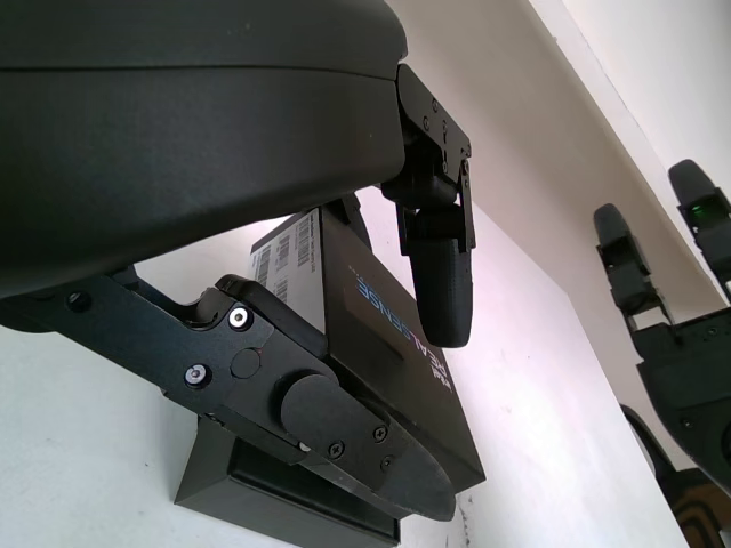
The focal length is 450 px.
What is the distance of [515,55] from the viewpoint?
0.578 meters

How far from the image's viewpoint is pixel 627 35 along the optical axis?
575 mm

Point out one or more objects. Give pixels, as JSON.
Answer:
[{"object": "lid", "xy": [394, 348]}]

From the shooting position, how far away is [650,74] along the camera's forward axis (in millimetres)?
609

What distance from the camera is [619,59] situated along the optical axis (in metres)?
0.593

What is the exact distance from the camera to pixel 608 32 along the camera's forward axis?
0.571 meters

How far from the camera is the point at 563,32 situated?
56.1 centimetres

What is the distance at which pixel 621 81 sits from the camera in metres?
0.612
